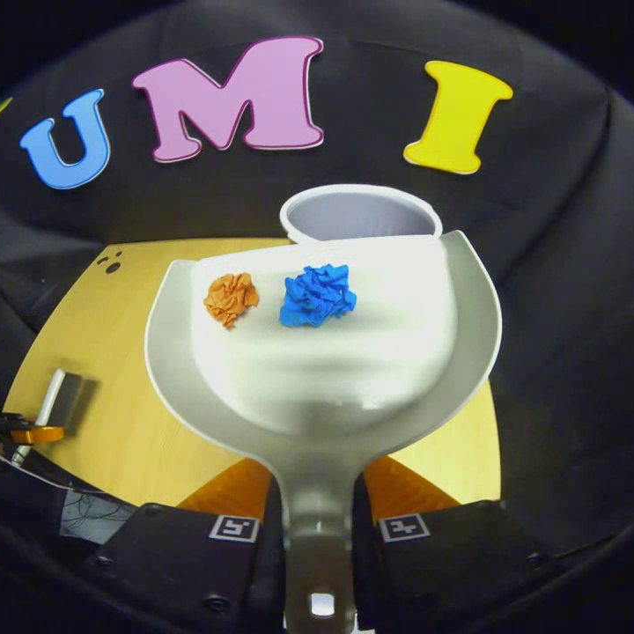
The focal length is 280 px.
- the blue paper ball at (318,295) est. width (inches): 1.7
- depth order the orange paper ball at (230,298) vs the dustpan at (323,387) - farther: orange paper ball
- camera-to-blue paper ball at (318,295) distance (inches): 6.6
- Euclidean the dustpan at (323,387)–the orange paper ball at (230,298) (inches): 3.5
